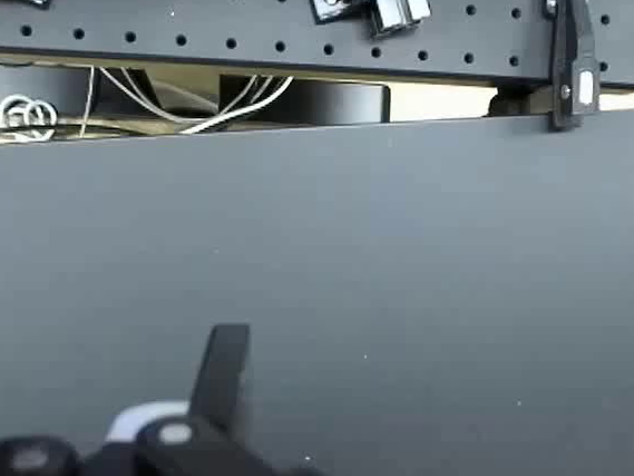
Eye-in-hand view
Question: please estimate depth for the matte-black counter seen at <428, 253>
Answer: 52.7 centimetres

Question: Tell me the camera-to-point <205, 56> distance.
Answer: 50.8 centimetres

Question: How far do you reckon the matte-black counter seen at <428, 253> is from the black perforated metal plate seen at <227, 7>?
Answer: 19.9 centimetres

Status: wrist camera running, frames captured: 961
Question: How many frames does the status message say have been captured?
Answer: 961 frames

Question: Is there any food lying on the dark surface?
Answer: No, there is no food on it.

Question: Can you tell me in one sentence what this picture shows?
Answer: A mostly bare dark grey surface fills the view, with a black perforated plate and some loose cables along the top and part of a black gripper at the bottom.

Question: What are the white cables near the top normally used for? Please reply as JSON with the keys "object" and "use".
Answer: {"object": "white cables", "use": "carrying power or data between devices"}

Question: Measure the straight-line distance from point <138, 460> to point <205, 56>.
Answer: 42.5 centimetres

